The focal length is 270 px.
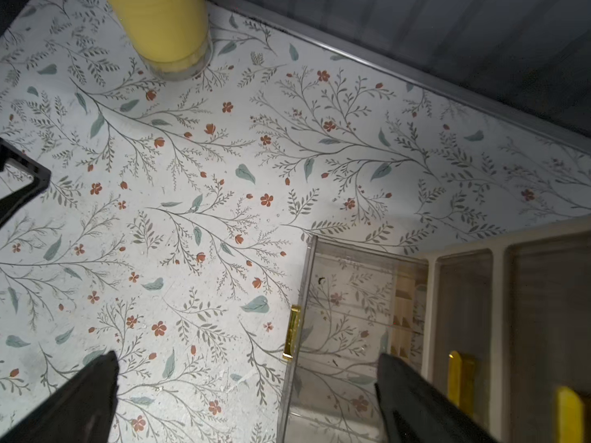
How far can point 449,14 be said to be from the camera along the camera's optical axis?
14.51 inches

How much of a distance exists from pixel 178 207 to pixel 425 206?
32.0 cm

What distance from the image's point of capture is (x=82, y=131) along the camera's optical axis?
34.8cm

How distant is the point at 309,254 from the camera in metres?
0.336

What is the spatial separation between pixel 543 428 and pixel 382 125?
1.064 feet

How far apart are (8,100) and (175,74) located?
0.266 meters

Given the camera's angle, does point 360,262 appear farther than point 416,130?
No

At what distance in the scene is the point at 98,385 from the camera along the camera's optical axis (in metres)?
0.072

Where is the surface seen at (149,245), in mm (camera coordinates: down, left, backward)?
(28, 189, -327)

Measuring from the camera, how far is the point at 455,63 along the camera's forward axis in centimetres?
42.2

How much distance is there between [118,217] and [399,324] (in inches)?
14.57

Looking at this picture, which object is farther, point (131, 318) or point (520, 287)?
point (131, 318)

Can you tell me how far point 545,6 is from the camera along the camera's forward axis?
334 mm

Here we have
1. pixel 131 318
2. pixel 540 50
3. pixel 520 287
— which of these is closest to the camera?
pixel 520 287

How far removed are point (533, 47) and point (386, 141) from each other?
0.183 metres

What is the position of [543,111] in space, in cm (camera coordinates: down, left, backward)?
(-14.3, -33.8, -44.0)

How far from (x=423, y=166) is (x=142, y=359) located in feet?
1.379

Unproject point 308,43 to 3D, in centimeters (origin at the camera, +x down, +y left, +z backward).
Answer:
(-25.2, -1.7, -41.8)

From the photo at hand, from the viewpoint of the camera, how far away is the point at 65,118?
13.74 inches

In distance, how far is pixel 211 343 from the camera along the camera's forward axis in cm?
31.3

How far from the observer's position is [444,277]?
0.873ft

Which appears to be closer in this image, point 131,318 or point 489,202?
point 131,318

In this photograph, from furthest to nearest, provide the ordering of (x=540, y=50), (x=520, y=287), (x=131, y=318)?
(x=540, y=50), (x=131, y=318), (x=520, y=287)
